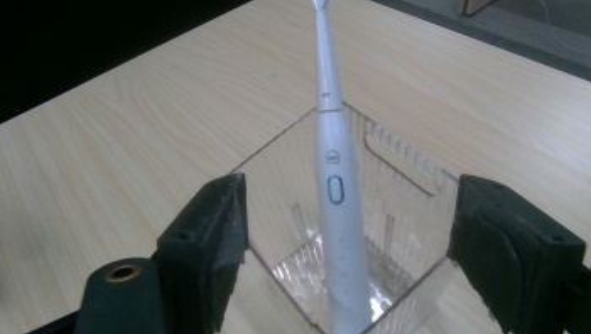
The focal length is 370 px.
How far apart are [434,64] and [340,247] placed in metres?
0.292

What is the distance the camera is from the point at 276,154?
0.217 metres

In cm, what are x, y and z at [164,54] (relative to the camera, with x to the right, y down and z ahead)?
(-17.7, -15.2, 51.0)

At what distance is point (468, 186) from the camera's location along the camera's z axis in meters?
0.088

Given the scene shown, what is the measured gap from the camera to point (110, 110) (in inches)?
17.54

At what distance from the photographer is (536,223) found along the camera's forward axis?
68mm

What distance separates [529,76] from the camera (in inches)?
14.74

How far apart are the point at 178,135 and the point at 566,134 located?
0.377 meters

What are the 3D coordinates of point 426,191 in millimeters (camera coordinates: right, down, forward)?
(70, 13, 191)

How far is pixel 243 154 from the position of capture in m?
0.362

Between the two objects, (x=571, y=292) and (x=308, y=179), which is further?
(x=308, y=179)

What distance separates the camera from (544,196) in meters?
0.280

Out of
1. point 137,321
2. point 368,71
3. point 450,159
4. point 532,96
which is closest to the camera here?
point 137,321

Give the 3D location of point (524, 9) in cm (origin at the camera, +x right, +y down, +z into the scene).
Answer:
(99.1, -68.4, 153.5)

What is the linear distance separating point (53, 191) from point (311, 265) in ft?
0.888

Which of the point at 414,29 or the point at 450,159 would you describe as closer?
the point at 450,159

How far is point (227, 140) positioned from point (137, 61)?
0.227 metres

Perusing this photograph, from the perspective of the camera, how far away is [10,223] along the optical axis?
0.351 metres

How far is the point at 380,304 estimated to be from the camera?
0.246m

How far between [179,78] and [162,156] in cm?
13.4

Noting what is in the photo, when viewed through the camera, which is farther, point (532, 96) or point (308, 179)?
point (532, 96)

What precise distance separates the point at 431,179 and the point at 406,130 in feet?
0.582

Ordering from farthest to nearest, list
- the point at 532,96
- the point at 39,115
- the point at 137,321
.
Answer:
1. the point at 39,115
2. the point at 532,96
3. the point at 137,321
